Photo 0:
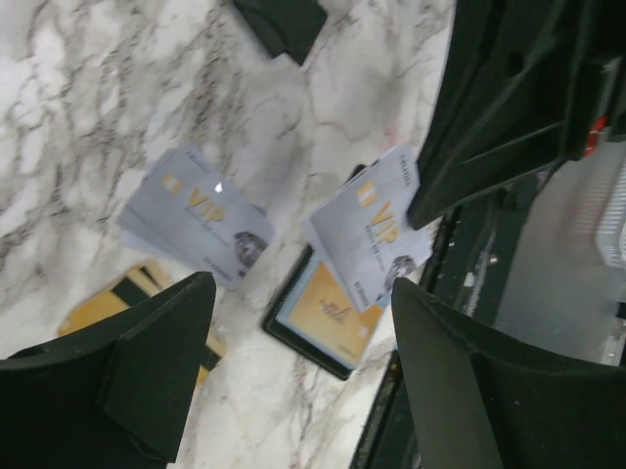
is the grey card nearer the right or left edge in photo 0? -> left
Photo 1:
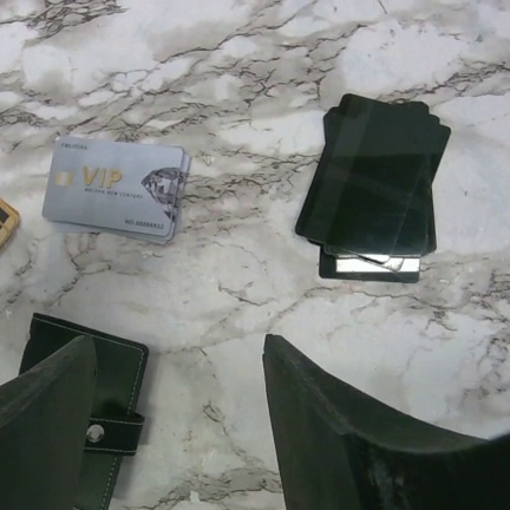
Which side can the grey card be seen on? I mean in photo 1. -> left
